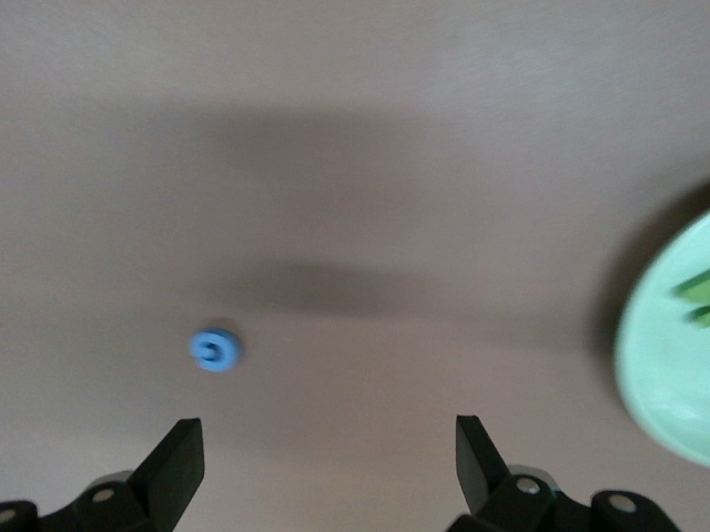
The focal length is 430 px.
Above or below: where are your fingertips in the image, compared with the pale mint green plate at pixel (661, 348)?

In the image, the fingertips are below the pale mint green plate at pixel (661, 348).

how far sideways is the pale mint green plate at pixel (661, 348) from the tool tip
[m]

From here, 0.203m right.

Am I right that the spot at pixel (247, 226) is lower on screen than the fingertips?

No.

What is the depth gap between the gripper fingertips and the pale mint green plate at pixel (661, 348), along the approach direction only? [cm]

Roughly 10.2cm.

